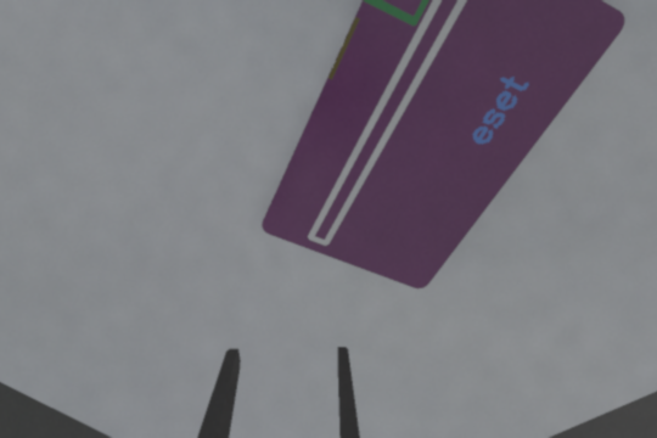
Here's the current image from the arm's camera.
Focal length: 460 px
Current distance from fingertips to the card at (430, 124) (millimeters)? 65 millimetres
left shift needed to align gripper with the spot at pixel (83, 95)? Yes or no? Yes
How far do I need to slide sideways to line up with the spot at pixel (537, 388) (millimeters)? 86 millimetres right
Does the end effector need a leftward or rightward shift to align with the spot at pixel (483, 321)? Right
if the hand moves 23 millimetres straight ahead, does it still fall short of the spot at pixel (483, 321)
Yes or no? Yes
What forward distance along the gripper's axis separates the fingertips from the spot at pixel (83, 95) (millimeters)? 35 millimetres
Report the depth value at the spot at pixel (537, 388). I need it in millimeters. 167 millimetres
